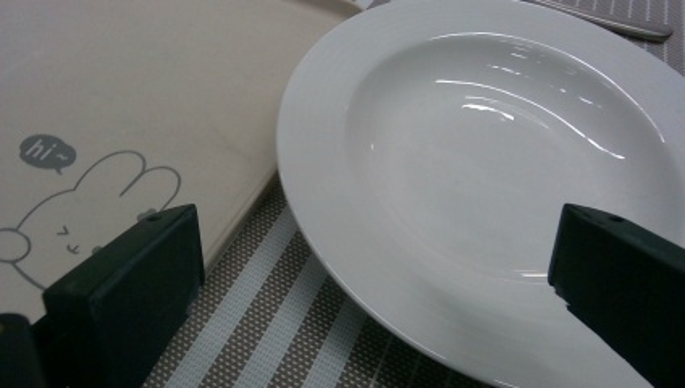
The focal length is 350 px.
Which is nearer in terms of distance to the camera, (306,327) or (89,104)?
(306,327)

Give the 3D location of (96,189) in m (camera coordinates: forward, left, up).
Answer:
(0.164, 0.115, 0.002)

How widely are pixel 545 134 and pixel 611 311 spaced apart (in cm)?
14.1

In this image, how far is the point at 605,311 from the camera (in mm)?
75

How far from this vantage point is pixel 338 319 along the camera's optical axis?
14.1 cm

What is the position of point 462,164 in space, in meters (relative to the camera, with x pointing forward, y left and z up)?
(0.177, -0.061, 0.015)

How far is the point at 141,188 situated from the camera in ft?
0.544

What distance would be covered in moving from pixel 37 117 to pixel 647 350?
25.7 cm

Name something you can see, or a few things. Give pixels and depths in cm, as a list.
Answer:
- glossy round white ceramic plate (500, 162): 18.0 cm

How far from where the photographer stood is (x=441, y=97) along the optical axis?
0.650 ft

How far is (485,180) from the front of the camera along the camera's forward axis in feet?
0.569

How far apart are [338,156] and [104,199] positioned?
0.111 metres

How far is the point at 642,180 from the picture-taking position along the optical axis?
171mm

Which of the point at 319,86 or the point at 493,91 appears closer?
the point at 319,86

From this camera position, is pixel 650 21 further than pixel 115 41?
Yes

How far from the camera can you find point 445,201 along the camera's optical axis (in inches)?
6.52

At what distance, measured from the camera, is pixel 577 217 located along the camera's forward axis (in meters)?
0.080
